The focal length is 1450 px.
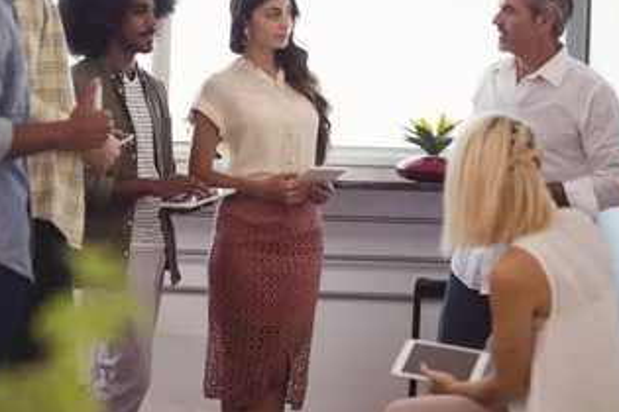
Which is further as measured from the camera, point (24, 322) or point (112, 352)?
point (112, 352)

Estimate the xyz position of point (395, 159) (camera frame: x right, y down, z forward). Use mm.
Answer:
(290, -155, 4892)

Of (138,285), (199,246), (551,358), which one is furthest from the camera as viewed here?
(199,246)

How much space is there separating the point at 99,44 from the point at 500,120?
1368 mm

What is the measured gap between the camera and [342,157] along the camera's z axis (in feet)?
16.0

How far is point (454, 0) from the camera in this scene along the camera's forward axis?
4.94 m

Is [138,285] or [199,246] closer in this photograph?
[138,285]

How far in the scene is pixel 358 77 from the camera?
4.96 m

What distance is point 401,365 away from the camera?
2.70m

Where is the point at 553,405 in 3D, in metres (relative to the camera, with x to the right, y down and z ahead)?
(0.41, 0.34, 2.48)

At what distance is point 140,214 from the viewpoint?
3.63m

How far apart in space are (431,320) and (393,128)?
697 millimetres

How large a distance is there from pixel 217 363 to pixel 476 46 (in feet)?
5.47

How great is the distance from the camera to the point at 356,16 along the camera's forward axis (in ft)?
16.2

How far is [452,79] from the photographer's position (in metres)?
4.96

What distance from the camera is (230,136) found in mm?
3872

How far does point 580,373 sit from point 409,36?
2.61 metres

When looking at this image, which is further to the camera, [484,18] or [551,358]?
[484,18]

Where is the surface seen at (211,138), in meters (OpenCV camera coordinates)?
(-0.26, -0.18, 3.90)

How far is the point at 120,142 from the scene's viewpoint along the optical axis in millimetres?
3154

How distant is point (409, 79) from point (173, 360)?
125cm

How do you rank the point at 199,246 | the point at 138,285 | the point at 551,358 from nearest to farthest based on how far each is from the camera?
the point at 551,358
the point at 138,285
the point at 199,246

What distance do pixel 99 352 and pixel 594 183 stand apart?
133 cm
